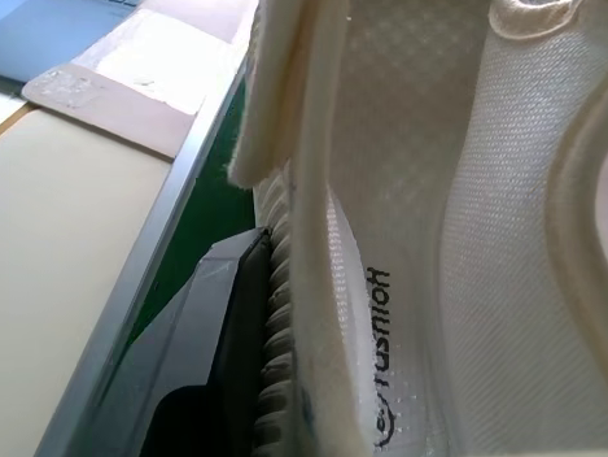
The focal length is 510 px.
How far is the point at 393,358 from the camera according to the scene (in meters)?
0.103

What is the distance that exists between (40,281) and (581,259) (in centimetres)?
16.2

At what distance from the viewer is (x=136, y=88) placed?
0.216 metres

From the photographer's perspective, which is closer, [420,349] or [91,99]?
[420,349]

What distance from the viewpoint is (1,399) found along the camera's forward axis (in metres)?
0.148

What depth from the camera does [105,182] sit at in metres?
0.194

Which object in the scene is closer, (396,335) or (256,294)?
(256,294)

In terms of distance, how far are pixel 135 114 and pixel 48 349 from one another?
0.098m

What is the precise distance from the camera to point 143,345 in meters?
0.069

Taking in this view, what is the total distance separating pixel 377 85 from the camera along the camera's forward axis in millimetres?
122

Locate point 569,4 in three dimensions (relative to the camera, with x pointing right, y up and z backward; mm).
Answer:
(43, 37, -79)

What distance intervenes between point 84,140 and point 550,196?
0.615ft

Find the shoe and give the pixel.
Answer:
[445,233]

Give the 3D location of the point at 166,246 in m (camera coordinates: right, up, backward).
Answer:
(-0.034, -0.004, -0.130)

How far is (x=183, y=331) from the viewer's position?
0.224 feet

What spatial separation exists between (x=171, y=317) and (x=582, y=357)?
0.054m

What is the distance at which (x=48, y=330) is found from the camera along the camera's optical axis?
0.160 m

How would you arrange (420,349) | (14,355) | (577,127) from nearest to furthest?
(577,127) → (420,349) → (14,355)
